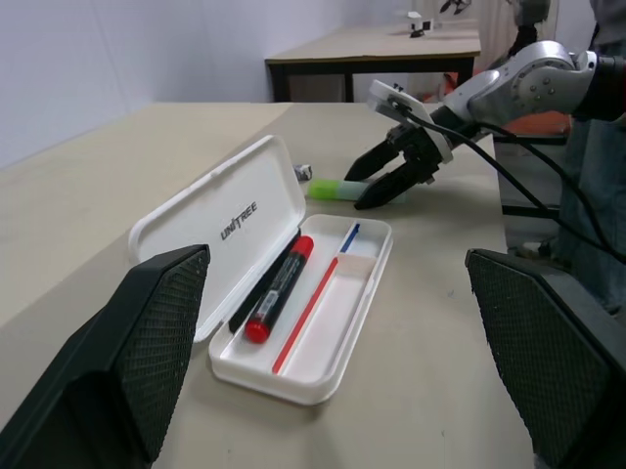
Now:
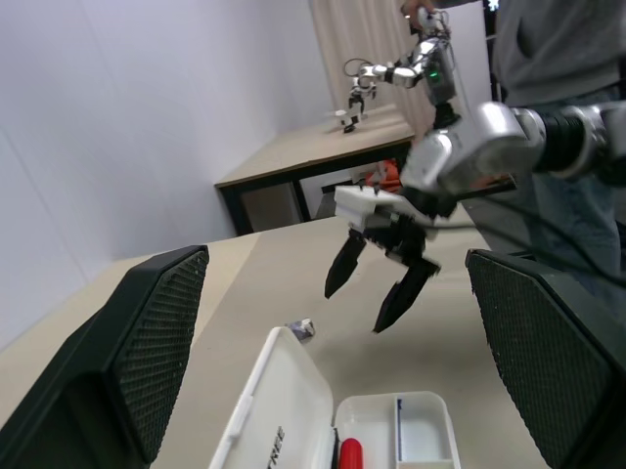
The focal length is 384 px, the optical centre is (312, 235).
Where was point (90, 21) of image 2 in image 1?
out of view
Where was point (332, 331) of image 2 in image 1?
[325, 178]
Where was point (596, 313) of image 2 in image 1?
on the gripper
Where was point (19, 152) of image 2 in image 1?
out of view
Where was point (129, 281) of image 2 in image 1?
on the gripper
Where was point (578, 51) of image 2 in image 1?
out of view
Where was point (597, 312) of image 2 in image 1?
on the gripper
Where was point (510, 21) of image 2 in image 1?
out of view
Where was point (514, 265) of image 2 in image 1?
on the gripper
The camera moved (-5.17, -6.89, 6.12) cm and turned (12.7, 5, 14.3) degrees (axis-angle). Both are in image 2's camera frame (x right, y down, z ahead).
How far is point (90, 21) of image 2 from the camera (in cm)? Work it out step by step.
In image 1: out of view, so can't triangulate
Estimated depth ≈ 87.6 cm
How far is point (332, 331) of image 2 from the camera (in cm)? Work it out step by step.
In image 1: (325, 178)
Lens distortion: small
Corrected for the turn = (325, 178) rotated by (-12.7, -5, -14.3) degrees = (288, 265)
Disparity in y = 265 - 331 = -66 px
Pixels from centre = 265 - 235 = 30 px
Depth = (focal length * move down - pixels from centre * move ahead) / disparity = (384 * (-6.89) - 30 * 6.12) / (-66) = (-2645.76 - 183.6) / (-66) = -2829.36 / (-66) = 42.9 cm
